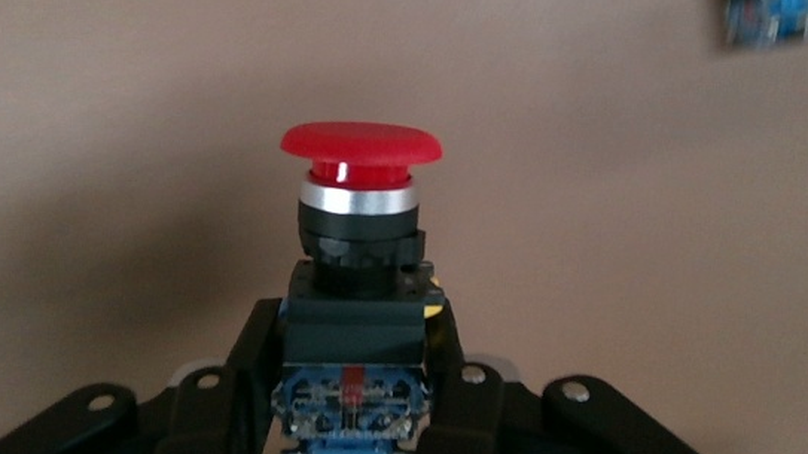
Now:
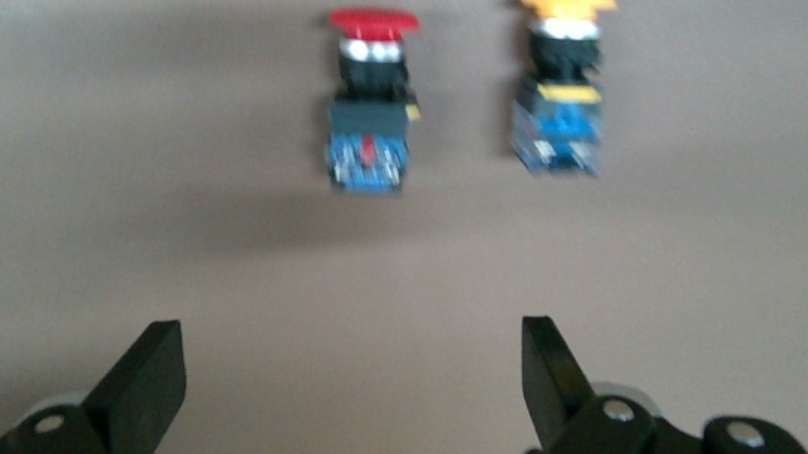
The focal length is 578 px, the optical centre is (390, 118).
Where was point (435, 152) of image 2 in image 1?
[666, 61]
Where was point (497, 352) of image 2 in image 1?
[750, 224]
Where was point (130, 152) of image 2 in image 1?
[422, 119]
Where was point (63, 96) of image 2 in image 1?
[363, 85]
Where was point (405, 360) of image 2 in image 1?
[674, 249]
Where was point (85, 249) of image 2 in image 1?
hidden
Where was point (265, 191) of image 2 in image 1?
[535, 126]
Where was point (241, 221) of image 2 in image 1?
[520, 156]
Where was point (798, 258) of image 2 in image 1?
out of view
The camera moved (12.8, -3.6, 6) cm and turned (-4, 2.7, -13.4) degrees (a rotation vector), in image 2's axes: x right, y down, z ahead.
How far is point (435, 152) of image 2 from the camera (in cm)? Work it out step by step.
Same point in image 1: (666, 61)
Lens distortion: small
Corrected for the turn = (666, 61) rotated by (4, -2.7, 13.4) degrees = (645, 84)
Shift in x = 645 - 435 = 210 px
Pixels from centre = 645 - 390 = 255 px
Depth = (focal length * move right - pixels from centre * move ahead) / shift = (578 * 12.8 - 255 * 6) / 210 = (7398.4 - 1530) / 210 = 5868.4 / 210 = 27.9 cm
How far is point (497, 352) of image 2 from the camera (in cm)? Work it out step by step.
Same point in image 1: (750, 224)
Lens distortion: small
Corrected for the turn = (750, 224) rotated by (4, -2.7, 13.4) degrees = (681, 255)
Shift in x = 681 - 497 = 184 px
Pixels from centre = 681 - 390 = 291 px
Depth = (focal length * move right - pixels from centre * move ahead) / shift = (578 * 12.8 - 291 * 6) / 184 = (7398.4 - 1746) / 184 = 5652.4 / 184 = 30.7 cm
